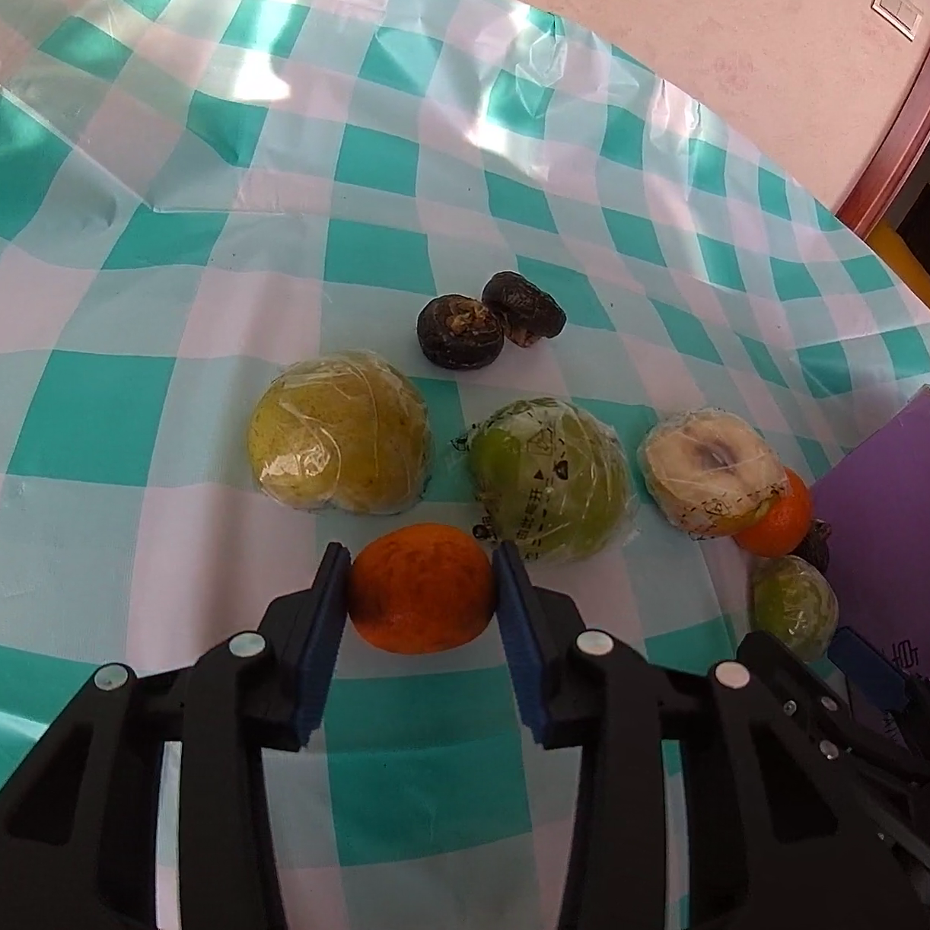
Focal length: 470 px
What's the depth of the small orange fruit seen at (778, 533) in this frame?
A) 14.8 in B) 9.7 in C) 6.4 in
C
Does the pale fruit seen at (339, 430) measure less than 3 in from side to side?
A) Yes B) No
A
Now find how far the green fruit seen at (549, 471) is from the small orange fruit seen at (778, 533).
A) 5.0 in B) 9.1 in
A
